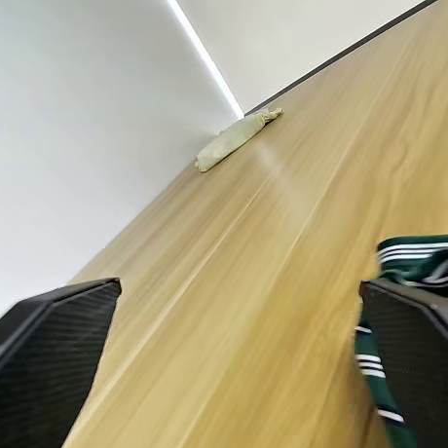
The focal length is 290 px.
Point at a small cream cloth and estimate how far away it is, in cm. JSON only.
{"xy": [245, 128], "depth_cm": 65.6}
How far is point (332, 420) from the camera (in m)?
0.139
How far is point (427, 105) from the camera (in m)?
0.295
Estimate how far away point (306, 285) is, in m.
0.214
